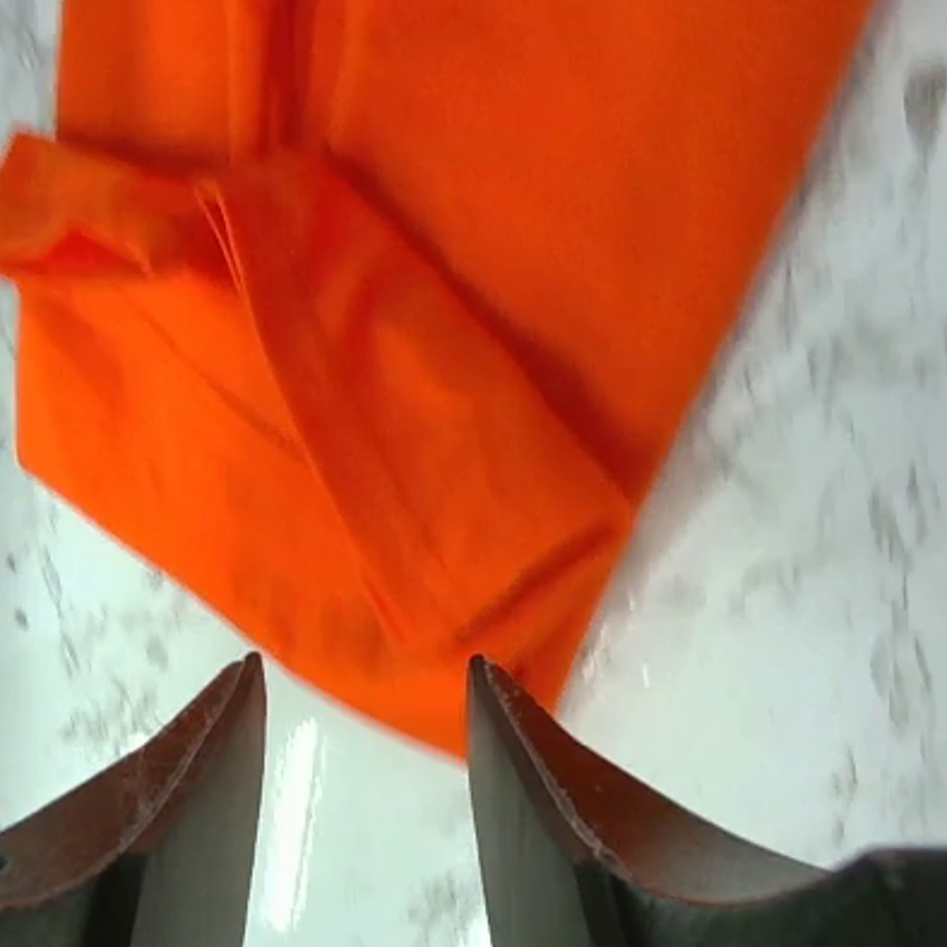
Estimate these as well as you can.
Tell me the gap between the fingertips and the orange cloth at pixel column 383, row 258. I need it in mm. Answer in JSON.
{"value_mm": 119}
